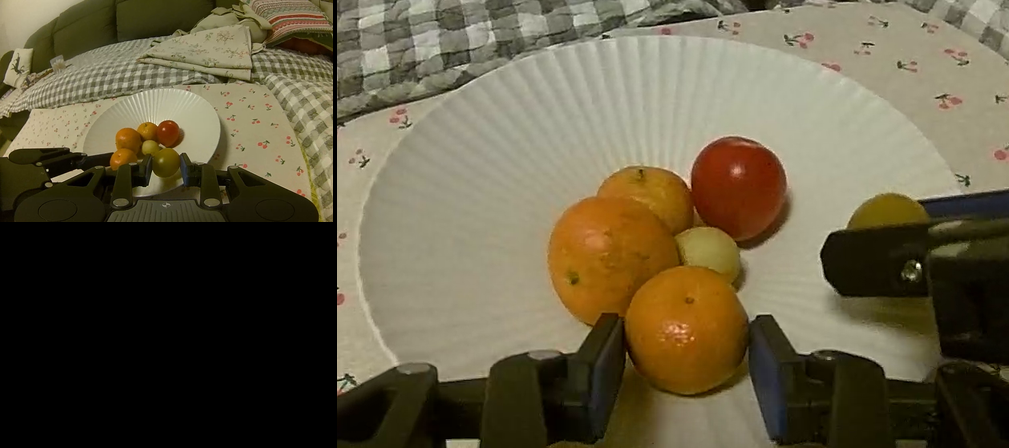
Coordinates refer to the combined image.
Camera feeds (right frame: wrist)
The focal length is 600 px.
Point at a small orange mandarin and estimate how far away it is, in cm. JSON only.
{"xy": [685, 329], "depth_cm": 14.1}
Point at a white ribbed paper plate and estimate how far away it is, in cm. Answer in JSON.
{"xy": [504, 163], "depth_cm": 23.4}
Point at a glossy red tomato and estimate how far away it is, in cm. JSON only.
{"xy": [738, 188], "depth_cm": 21.2}
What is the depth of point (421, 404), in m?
0.081
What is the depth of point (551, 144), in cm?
24.9
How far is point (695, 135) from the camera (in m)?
0.263
